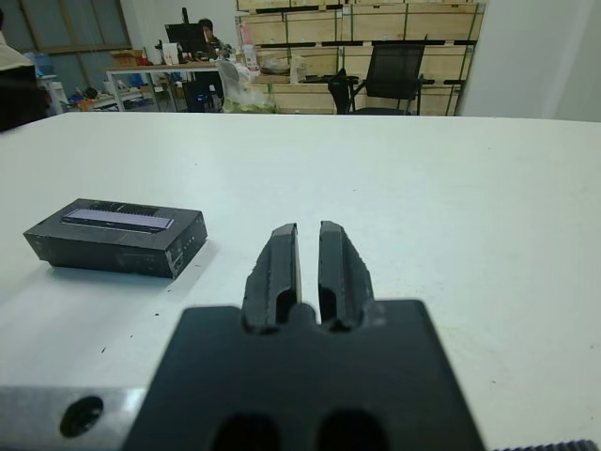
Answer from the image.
Q1. Looking at this photo, what's the depth of pixel x=506, y=253 in centimetres? Tell me briefly.
A1. Roughly 21.6 centimetres.

Q2. distance camera pixel x=274, y=172
In centimetres, please. Tell me briefly.
A2. About 36.5 centimetres.

Q3. Could you estimate how far pixel x=111, y=44 is from the camera in centimetres? Answer in a sentence.
A3. Pixel x=111, y=44 sits about 397.7 centimetres away.

